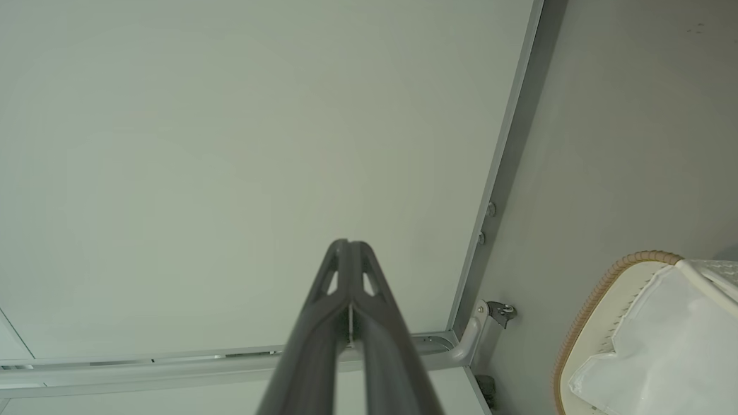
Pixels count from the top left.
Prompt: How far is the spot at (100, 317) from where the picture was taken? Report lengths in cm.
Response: I'd estimate 78.3 cm.

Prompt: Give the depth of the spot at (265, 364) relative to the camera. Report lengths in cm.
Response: I'd estimate 87.4 cm.

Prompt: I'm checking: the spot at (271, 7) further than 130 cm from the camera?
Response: no

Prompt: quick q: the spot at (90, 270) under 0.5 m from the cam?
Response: no

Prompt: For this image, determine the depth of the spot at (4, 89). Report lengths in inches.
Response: Estimated at 20.6 in.

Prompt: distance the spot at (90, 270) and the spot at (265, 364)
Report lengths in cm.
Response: I get 47.6 cm.

